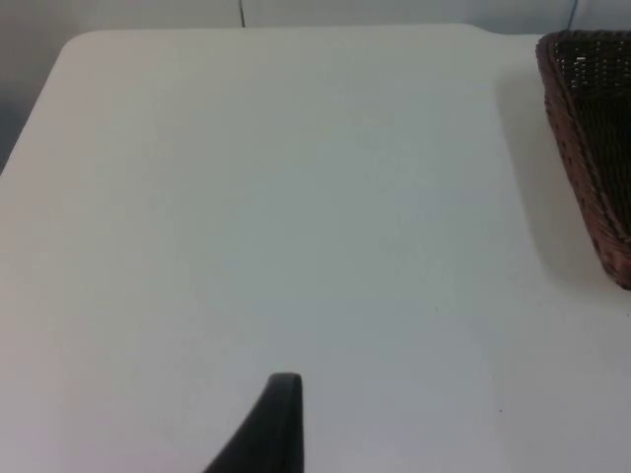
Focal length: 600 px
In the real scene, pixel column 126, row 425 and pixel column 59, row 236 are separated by 19.6 centimeters, point to point.
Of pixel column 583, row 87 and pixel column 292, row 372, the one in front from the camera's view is pixel column 292, row 372.
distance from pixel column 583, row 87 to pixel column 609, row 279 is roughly 22.9 centimeters
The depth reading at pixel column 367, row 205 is 54.6 centimeters.
